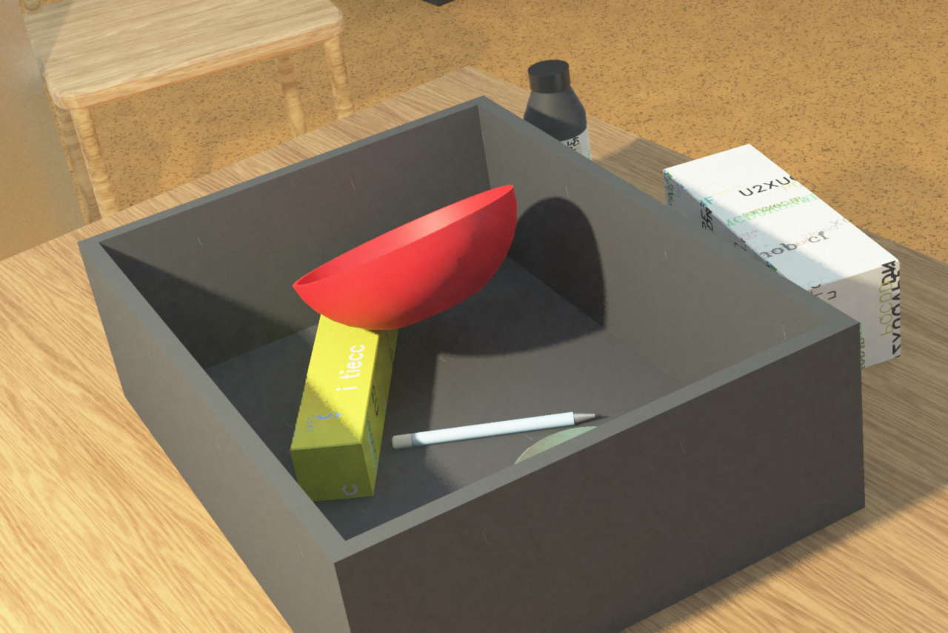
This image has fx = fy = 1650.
[request] Estimate depth: the pen located at column 490, row 429.
1: 39.6 inches 2: 20.7 inches 3: 75.5 inches
[reply] 1
[request] What's the range from the camera to the surface at column 559, row 210?
1: 43.0 inches 2: 23.8 inches
[reply] 1
[request] How far is the surface at column 371, row 431 from me, looking through this camera?
1: 23.0 inches 2: 39.0 inches 3: 66.2 inches 4: 13.5 inches
[reply] 2
